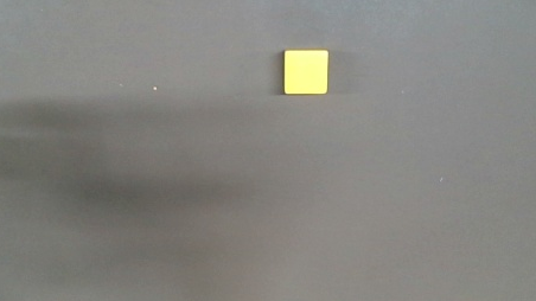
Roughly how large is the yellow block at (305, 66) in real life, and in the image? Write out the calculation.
Actual span ~ 5.0 cm
Edges: (305, 50), (305, 94)
Span in the image = 94 - 50 = 44 px
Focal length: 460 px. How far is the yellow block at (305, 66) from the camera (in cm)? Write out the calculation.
Distance from the camera = focal length * actual span / span in the image = 460 * 5.0 / 44 = 52.3 cm
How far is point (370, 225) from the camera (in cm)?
62.5
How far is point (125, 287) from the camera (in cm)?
67.6
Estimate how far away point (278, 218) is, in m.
0.631
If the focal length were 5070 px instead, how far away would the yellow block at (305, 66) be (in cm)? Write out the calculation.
Distance from the camera = focal length * actual span / span in the image = 5070 * 5.0 / 44 = 576.1 cm
